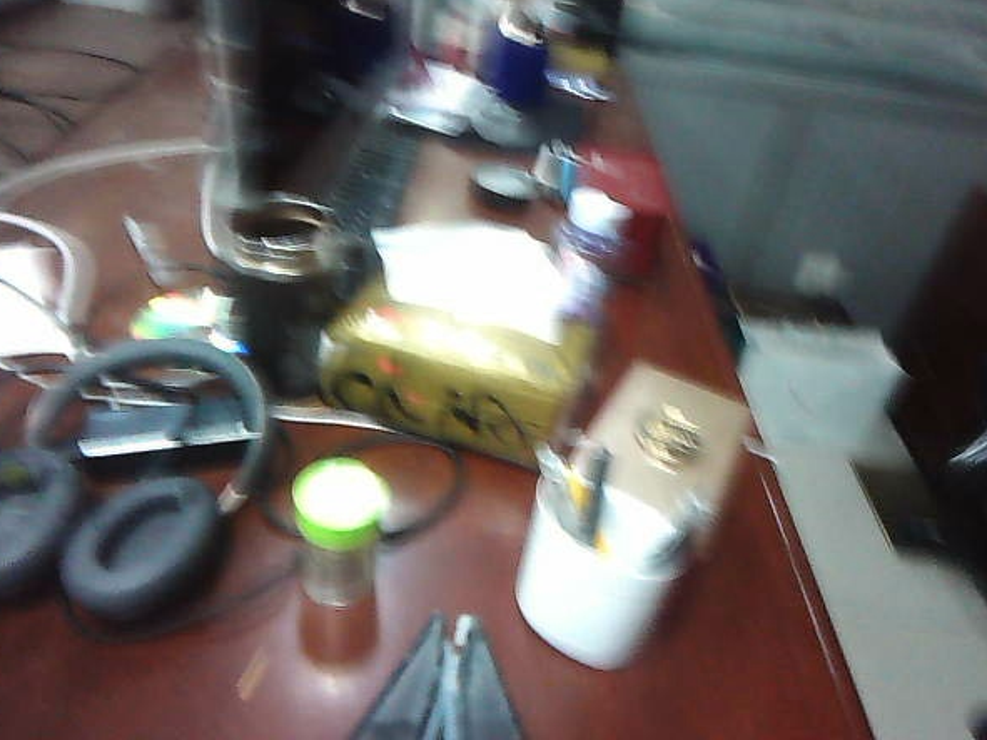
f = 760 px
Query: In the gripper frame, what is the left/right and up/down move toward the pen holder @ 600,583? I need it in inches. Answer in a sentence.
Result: The alignment correction needed for the pen holder @ 600,583 in gripper coordinates is 2.0 inches right and 10.0 inches down.
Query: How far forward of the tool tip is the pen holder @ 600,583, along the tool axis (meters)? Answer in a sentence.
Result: Depth-wise, along the approach, the pen holder @ 600,583 lies in front of the fingers by 0.249 meters.
